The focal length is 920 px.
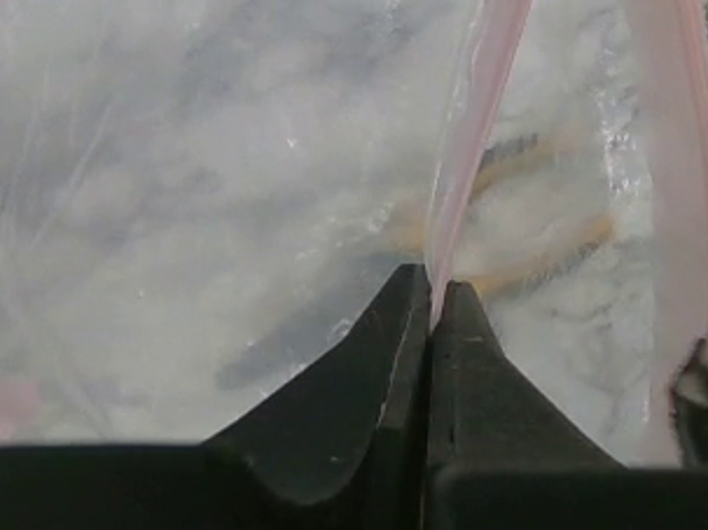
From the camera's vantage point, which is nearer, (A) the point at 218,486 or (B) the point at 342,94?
(A) the point at 218,486

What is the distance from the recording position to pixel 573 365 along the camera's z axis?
36.2 cm

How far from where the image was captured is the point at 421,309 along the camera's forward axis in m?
0.12

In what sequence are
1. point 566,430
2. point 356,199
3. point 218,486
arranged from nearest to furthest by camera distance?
point 218,486
point 566,430
point 356,199

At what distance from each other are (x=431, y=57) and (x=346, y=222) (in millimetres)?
71

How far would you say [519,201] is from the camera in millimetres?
360

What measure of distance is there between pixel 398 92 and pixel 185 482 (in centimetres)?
32.2

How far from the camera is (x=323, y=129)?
0.36 metres

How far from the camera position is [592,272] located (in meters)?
0.36

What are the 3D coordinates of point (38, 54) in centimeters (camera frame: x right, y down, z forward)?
(-12.3, -8.3, 37.1)

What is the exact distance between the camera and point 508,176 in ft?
1.17

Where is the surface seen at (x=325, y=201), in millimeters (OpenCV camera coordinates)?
(-10, -25, 357)

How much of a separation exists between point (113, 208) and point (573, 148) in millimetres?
182

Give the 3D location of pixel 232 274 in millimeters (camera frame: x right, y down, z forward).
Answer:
(-46, 3, 362)

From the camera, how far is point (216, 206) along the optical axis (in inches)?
14.26

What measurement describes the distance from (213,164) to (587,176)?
0.486 ft

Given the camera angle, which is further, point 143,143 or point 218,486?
point 143,143

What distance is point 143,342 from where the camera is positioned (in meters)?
0.36

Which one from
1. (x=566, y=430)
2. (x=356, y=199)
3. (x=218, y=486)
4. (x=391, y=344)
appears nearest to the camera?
(x=218, y=486)

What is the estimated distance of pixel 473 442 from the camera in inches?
3.20

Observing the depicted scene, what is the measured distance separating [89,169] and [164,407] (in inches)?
3.80
